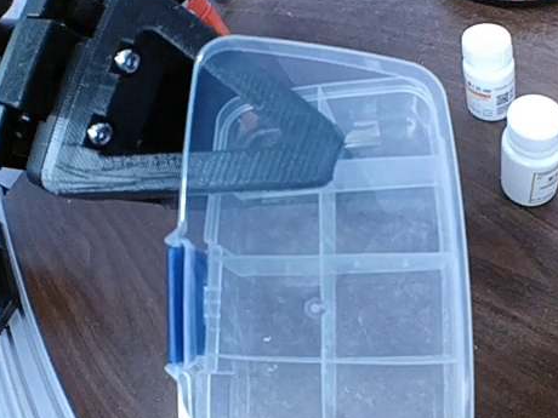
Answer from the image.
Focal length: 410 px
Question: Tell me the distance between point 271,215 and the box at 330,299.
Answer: 0.025 m.

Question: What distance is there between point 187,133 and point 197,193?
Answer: 0.015 m.

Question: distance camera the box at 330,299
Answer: 0.091 m.

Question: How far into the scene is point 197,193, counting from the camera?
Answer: 0.097 m.

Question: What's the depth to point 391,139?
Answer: 0.099 m.

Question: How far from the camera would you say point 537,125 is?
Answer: 0.159 m.

